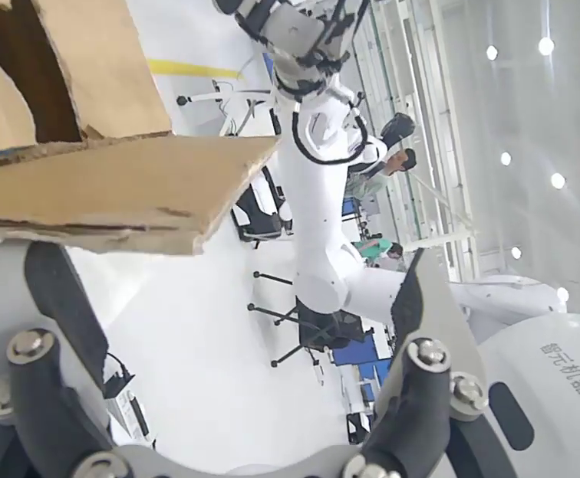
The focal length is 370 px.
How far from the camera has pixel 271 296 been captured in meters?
3.425

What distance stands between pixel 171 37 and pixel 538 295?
3.141m

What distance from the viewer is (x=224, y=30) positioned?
15.387 feet

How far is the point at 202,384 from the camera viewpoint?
197.5 cm

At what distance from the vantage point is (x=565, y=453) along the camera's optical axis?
257 mm

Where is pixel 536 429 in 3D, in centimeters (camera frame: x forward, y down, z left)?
(28.3, 14.0, -18.1)

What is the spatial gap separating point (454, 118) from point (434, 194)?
1665 millimetres

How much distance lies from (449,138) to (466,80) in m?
1.228

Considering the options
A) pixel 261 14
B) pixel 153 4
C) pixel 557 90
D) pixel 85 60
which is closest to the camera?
pixel 85 60

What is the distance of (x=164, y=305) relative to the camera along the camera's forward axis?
1.837 metres

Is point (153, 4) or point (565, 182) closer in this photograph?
point (153, 4)

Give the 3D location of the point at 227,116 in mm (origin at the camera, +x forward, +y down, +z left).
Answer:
(3329, -1139, 570)

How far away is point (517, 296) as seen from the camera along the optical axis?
507 mm

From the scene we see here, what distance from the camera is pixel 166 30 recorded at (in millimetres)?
2768

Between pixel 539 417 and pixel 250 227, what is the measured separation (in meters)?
2.776

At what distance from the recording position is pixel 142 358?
1.543 metres

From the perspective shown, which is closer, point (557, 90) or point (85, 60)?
point (85, 60)

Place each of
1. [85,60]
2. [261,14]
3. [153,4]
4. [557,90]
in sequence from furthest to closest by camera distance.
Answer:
1. [557,90]
2. [153,4]
3. [261,14]
4. [85,60]

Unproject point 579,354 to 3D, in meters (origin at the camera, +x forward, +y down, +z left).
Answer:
(0.322, 0.096, -0.238)

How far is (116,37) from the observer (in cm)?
29.5

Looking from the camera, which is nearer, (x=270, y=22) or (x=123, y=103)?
(x=123, y=103)

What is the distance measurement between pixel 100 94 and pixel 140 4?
2804 mm

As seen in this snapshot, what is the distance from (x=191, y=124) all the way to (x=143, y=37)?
67.4 centimetres
